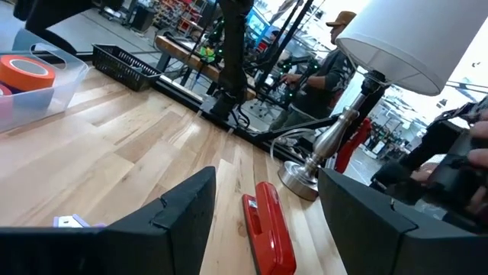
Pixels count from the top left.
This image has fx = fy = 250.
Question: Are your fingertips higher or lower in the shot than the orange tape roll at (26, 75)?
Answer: Lower

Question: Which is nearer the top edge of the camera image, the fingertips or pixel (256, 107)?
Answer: Pixel (256, 107)

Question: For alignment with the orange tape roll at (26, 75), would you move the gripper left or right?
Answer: left

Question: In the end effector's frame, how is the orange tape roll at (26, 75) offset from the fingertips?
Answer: Left 31.6 centimeters / up 2.4 centimeters / forward 25.2 centimeters

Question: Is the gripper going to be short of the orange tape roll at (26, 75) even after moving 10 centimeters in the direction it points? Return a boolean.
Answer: True

